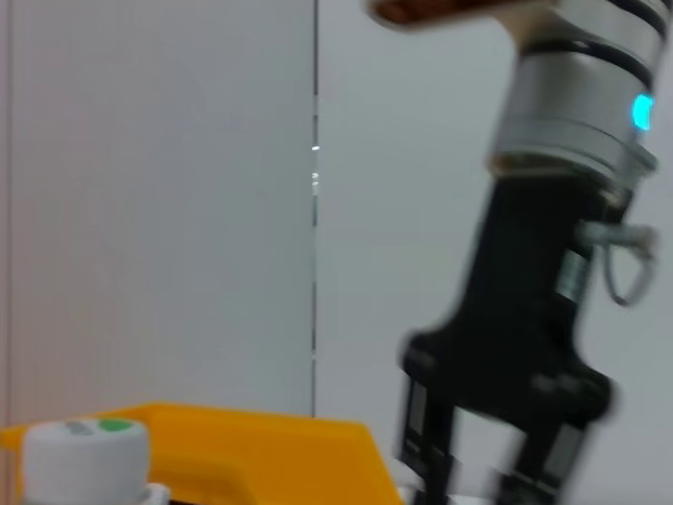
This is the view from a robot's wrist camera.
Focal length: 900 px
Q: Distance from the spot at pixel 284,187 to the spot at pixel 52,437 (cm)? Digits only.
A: 73.1
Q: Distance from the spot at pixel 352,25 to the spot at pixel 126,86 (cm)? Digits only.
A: 32.0
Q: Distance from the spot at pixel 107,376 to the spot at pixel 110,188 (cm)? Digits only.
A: 15.1
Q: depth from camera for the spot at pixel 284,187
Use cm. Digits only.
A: 95.3
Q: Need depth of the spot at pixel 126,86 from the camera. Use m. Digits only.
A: 0.750
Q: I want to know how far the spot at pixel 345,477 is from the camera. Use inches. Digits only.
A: 23.1
